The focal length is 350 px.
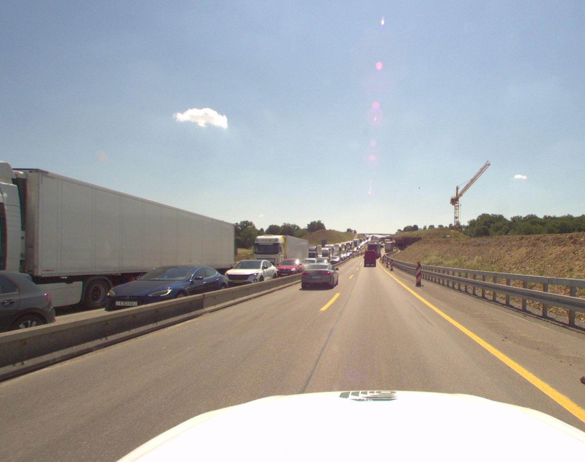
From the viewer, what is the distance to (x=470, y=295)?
14102 millimetres

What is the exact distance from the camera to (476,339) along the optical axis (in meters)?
6.07

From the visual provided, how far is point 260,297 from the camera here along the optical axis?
1535 centimetres

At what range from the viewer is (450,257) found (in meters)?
44.3

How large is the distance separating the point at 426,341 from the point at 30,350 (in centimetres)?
613

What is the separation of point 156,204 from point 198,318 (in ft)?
24.2

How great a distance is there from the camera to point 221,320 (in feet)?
31.1

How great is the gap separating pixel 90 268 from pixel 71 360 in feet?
22.5

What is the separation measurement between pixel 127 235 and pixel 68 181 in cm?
284

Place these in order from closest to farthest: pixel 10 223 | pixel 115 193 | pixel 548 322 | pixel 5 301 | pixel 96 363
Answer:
pixel 96 363, pixel 5 301, pixel 548 322, pixel 10 223, pixel 115 193

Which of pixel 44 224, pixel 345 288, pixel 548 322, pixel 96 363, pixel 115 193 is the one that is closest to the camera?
pixel 96 363

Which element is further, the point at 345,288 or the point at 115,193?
the point at 345,288

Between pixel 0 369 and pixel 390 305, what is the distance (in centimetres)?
944

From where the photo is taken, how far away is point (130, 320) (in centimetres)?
768

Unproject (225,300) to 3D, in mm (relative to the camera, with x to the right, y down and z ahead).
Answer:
(-2117, 2352, 12255)

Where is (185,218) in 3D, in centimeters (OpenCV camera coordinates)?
(-482, -51, 1796)

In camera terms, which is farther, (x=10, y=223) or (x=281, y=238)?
(x=281, y=238)

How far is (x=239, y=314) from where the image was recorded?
1027cm

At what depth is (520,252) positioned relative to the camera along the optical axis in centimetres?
2581

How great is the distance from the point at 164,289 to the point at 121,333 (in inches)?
126

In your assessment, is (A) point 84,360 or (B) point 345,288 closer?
(A) point 84,360

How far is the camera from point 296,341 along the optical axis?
21.5ft

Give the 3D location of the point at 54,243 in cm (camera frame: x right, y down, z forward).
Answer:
(-636, 42, 1117)
